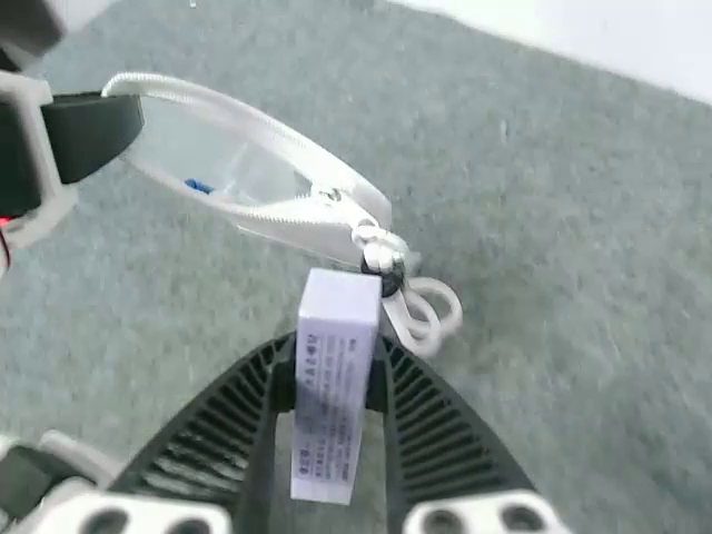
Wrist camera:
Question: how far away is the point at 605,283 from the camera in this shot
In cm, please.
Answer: 41.2 cm.

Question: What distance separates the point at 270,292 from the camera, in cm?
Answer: I'd estimate 40.6 cm.

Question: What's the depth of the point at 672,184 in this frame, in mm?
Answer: I'd estimate 462 mm.

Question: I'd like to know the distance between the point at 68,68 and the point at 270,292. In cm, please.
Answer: ~45.4 cm

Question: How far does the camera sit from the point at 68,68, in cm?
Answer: Depth: 62.5 cm.

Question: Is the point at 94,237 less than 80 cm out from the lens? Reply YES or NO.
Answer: YES

